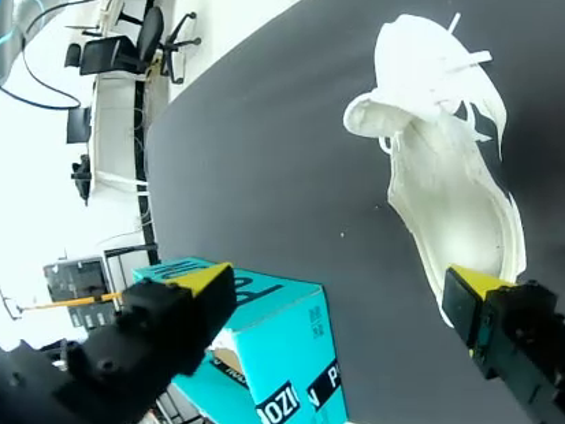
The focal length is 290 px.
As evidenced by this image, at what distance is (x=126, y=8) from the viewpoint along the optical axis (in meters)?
2.546

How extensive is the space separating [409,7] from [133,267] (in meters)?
3.203

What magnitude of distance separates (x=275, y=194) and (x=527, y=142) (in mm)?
340

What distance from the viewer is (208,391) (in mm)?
535

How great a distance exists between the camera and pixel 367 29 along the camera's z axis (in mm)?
288

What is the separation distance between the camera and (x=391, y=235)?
0.311 m

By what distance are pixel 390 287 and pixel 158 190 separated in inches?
27.30

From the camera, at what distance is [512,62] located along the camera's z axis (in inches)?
7.17

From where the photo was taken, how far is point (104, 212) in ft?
8.601

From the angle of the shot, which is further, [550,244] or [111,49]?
[111,49]

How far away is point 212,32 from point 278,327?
217.0cm

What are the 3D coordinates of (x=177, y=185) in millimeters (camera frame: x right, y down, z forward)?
(-264, -58, 683)

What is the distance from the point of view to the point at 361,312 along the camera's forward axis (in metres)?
0.356

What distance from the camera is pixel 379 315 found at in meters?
0.337

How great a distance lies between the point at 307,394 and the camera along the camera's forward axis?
0.345 metres

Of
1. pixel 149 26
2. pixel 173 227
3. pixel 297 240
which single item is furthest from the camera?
pixel 149 26

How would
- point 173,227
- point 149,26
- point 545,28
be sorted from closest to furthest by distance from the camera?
point 545,28 < point 173,227 < point 149,26

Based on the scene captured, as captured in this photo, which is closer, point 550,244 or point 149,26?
point 550,244

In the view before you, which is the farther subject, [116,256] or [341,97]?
[116,256]

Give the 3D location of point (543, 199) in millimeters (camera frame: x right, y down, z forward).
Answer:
(239, -2, 186)

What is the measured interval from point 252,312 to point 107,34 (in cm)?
301.8

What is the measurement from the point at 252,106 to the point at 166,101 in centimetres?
244.4

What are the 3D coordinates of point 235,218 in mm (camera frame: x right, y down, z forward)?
(-84, 12, 515)
